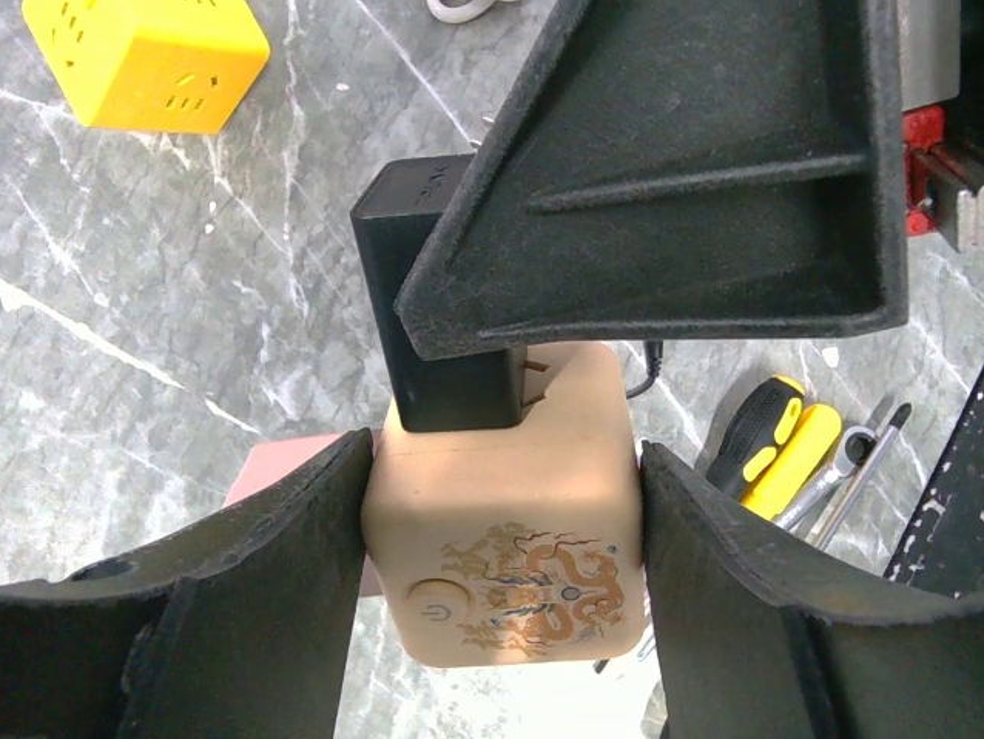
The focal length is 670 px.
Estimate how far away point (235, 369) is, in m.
0.30
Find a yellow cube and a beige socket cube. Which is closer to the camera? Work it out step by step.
Yellow cube: pixel (156, 59), depth ≈ 25.1 cm
Beige socket cube: pixel (500, 508), depth ≈ 12.6 cm
Depths: 12.6 < 25.1
Closer: beige socket cube
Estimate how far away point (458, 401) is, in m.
0.14
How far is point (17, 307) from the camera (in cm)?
29.8
